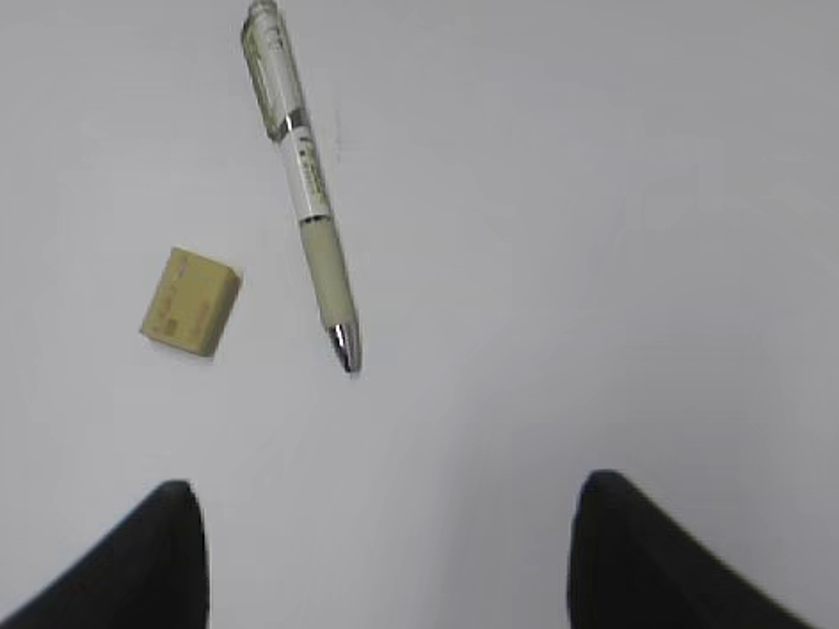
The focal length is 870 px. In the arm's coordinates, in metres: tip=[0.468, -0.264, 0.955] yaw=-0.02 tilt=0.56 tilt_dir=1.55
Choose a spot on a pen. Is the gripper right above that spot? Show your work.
Pen: at (265, 43)
Going straight down, the gripper lands at: (383, 504)
Gap right in the image ≈ -0.041 m
Gap up in the image ≈ 0.160 m
Image right, in the arm's axes = (cos(yaw), sin(yaw)) = (cos(-0.02), sin(-0.02)) = (1.000, -0.020)
Image up, in the arm's axes = (-sin(yaw), cos(yaw)) = (0.020, 1.000)
Move = gap right × image right + gap up × image up = -0.041 × (1.000, -0.020) + 0.160 × (0.020, 1.000) = (-0.038, 0.161) m
Goal = tip + move = (0.468, -0.264) + (-0.038, 0.161) = (0.430, -0.103) m
Length of the move = √((-0.038)² + 0.161²) = 0.165 m
Lined up (within 0.02 m)? 0.165 ≥ 0.02, so no
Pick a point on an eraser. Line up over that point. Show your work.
Eraser: at (194, 297)
Going straight down, the gripper lands at: (383, 504)
Gap right in the image ≈ -0.062 m
Gap up in the image ≈ 0.069 m
Image right, in the arm's axes = (cos(yaw), sin(yaw)) = (cos(-0.02), sin(-0.02)) = (1.000, -0.020)
Image up, in the arm's axes = (-sin(yaw), cos(yaw)) = (0.020, 1.000)
Move = gap right × image right + gap up × image up = -0.062 × (1.000, -0.020) + 0.069 × (0.020, 1.000) = (-0.061, 0.070) m
Goal = tip + move = (0.468, -0.264) + (-0.061, 0.070) = (0.407, -0.194) m
Length of the move = √((-0.061)² + 0.070²) = 0.093 m
Lined up before the move (within 0.02 m)? 0.093 ≥ 0.02, so no
